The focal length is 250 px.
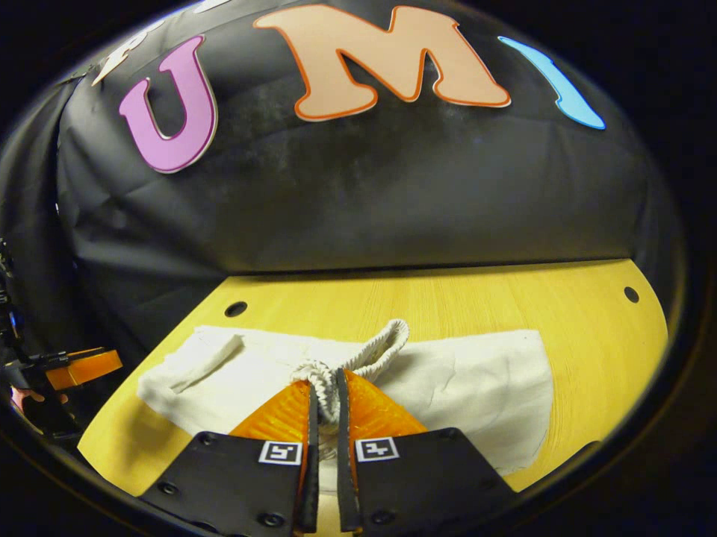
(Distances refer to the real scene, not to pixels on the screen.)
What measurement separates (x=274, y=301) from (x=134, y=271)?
57.5 centimetres

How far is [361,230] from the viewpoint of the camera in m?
0.455

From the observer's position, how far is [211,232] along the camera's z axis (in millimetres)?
481

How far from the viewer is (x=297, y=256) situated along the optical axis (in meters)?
0.512

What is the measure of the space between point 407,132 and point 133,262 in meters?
0.861

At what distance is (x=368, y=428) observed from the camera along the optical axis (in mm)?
78

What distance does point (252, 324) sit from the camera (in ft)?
1.304

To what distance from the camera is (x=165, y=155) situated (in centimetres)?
34.1

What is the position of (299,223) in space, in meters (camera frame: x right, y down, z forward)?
(-0.116, -0.102, 0.456)

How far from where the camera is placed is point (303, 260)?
516 mm

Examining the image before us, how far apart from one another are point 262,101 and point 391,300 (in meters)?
0.449

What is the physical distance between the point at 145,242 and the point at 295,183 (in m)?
0.546

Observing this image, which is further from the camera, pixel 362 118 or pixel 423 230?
pixel 423 230

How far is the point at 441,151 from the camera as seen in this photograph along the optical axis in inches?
13.23

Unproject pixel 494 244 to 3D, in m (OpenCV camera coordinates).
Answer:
(0.273, -0.055, 0.423)

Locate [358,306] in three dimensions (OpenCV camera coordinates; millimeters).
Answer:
(2, 74, 401)

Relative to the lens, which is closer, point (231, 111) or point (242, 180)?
point (231, 111)

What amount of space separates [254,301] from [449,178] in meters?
0.468

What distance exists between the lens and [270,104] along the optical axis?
0.945ft

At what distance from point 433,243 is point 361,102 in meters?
0.316
